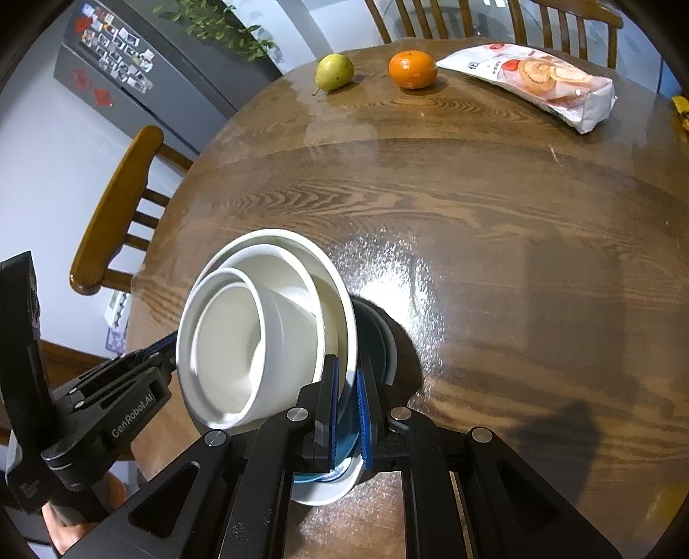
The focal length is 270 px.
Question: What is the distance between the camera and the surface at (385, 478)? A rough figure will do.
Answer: 6 in

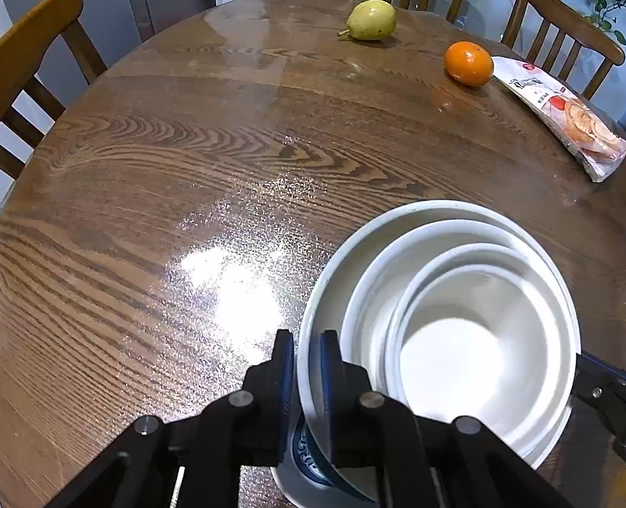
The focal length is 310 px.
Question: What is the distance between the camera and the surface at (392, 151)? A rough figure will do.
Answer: 9 in

